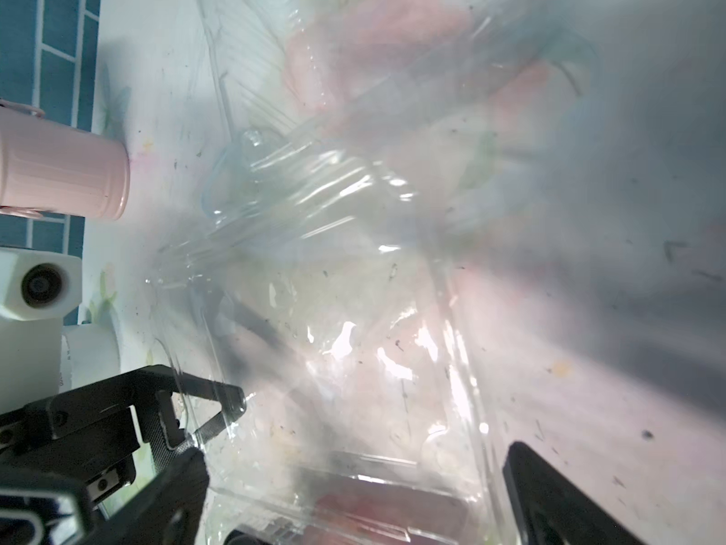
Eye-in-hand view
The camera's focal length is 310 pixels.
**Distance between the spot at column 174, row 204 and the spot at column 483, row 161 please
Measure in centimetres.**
Around 28.2cm

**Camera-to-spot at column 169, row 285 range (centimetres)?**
Around 29.7cm

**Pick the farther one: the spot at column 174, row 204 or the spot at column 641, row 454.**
The spot at column 174, row 204

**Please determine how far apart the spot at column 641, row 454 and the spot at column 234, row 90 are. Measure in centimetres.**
Around 31.3cm

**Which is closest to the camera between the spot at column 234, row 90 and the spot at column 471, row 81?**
The spot at column 471, row 81

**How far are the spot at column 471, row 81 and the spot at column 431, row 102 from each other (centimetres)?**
Around 1.9cm

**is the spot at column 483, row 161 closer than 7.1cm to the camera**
No

